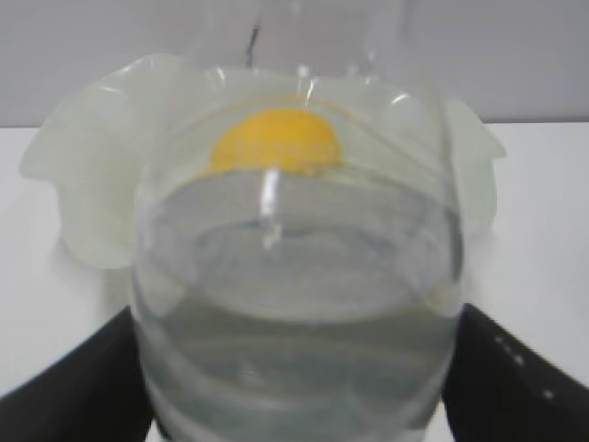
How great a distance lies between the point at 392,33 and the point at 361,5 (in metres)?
0.03

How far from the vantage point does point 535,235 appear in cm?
27.2

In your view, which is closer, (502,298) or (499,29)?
(502,298)

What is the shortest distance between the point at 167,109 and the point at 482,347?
253 mm

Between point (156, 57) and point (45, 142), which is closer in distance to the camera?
point (45, 142)

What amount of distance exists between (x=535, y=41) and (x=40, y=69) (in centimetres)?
32.8

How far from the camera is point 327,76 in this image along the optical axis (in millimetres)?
361

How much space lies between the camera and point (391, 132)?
0.34 meters

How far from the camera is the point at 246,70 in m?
0.35

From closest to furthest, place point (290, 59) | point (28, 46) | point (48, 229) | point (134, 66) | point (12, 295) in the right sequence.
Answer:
point (12, 295) < point (48, 229) < point (134, 66) < point (28, 46) < point (290, 59)

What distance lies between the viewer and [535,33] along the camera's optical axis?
1.183 feet

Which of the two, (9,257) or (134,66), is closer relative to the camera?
(9,257)

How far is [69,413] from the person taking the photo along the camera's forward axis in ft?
0.25

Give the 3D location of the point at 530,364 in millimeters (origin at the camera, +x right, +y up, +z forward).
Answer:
(40, -24, 91)

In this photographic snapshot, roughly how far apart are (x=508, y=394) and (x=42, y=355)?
16.7cm

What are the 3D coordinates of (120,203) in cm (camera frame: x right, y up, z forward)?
(-8.0, 0.8, 24.0)

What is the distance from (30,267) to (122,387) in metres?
0.16

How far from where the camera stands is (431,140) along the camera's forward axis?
334 mm

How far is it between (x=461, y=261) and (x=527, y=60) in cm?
19.5

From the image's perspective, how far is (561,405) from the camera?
0.08m

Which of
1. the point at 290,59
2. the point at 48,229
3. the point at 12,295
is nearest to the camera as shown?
the point at 12,295

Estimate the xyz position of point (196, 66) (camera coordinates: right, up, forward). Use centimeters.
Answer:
(-6.2, 9.7, 32.8)

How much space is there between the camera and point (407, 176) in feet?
1.00
